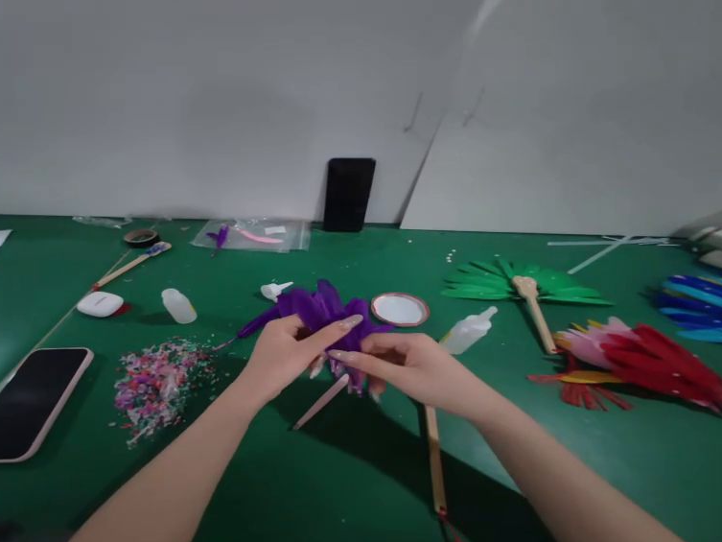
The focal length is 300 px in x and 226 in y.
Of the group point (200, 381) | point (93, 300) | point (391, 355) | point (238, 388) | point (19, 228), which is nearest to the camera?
point (238, 388)

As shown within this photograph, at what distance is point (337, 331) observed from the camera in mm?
248

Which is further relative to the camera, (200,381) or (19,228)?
(19,228)

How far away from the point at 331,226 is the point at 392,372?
1.417 feet

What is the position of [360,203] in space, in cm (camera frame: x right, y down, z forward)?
(-0.7, -15.8, 57.6)

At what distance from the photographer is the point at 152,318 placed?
0.356m

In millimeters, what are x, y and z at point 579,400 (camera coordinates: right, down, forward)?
(223, 183, 362)

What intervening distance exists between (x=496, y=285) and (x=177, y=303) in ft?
1.492

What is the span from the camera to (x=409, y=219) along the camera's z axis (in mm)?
634

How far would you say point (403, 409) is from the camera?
0.305m

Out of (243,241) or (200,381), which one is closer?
(200,381)

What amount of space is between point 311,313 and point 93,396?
275 mm

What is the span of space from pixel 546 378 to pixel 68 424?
1.679 feet

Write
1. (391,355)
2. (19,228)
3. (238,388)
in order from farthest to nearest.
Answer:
(19,228) → (391,355) → (238,388)

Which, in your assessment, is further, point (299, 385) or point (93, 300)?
point (93, 300)

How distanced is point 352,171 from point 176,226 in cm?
37.1

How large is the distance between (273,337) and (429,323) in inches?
9.54

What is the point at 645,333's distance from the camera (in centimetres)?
39.7

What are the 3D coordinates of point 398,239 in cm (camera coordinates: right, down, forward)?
(6.3, -7.5, 60.4)

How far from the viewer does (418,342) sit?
0.245 metres

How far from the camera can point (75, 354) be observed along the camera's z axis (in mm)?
283

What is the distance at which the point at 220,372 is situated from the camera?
30.8 centimetres

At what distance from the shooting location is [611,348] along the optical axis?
0.384m
